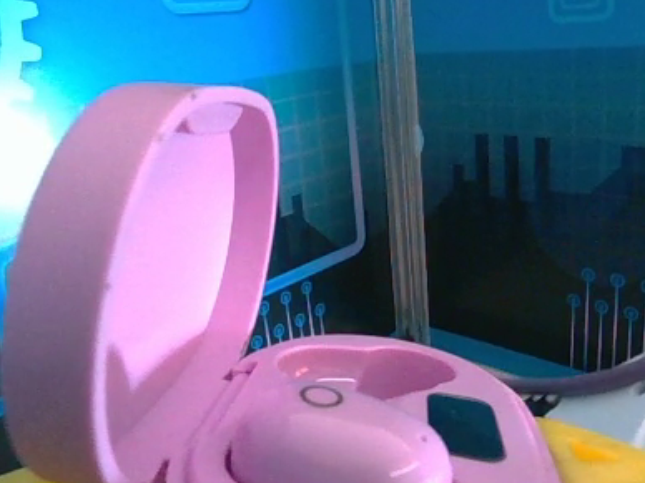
How far away from the viewer does the surface at (87, 75) sit? Reply in plain English.
The depth is 612 mm.
How far is the surface at (68, 43) from where the picture was taken? Reply in plain English.
That's 596 mm.
For this image, determine the depth of the surface at (559, 15). Reply in plain English.
The surface at (559, 15) sits about 712 mm away.
Any idea how far the surface at (148, 34) is from the surface at (87, 75)? Reply in plain English.
About 78 mm, straight-line.
Report the point-to-point distance between the surface at (576, 25) and the surface at (444, 19). Reply in plain English.
That's roughly 176 mm.
how far away is the surface at (366, 113) from the camera in this shot
Reply in plain English.
883 mm or so.
Check: the surface at (444, 19) nearer than 300 mm to camera? (yes/no)
no
